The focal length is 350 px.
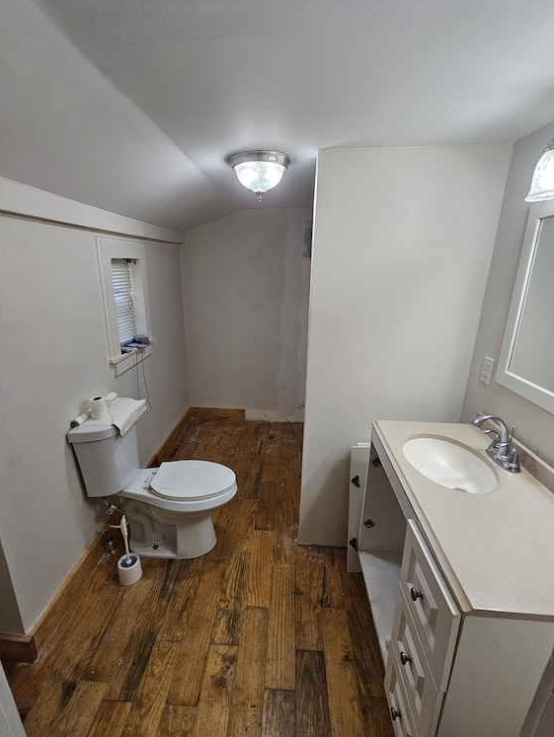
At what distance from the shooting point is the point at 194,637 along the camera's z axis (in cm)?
147

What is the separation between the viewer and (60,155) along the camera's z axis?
1147mm

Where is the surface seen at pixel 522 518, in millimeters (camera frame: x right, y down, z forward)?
(701, 430, 995)

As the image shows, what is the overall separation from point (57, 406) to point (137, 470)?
23.5 inches

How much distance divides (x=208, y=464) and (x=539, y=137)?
2.06 meters

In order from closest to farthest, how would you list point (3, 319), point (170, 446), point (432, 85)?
point (432, 85) → point (3, 319) → point (170, 446)

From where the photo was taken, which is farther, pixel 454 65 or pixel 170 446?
pixel 170 446

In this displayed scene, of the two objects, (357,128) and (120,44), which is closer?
(120,44)

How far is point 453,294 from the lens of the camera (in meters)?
1.60

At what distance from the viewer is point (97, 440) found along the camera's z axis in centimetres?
161

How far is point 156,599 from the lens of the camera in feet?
5.41

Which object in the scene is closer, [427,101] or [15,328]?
[427,101]

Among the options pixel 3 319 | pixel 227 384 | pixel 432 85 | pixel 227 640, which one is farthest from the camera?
pixel 227 384

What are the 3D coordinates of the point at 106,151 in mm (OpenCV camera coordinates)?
(-607, -768, 1239)

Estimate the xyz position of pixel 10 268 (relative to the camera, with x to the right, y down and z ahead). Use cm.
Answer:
(-96, -36, 124)

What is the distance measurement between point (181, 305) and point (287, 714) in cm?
286

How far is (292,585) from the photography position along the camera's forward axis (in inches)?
68.9

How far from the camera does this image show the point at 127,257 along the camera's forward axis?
7.09ft

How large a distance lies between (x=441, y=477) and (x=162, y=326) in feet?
7.33

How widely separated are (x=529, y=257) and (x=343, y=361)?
0.82 metres

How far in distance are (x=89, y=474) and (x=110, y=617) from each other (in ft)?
2.14

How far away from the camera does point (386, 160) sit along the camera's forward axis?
148cm

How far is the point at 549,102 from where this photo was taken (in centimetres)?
107
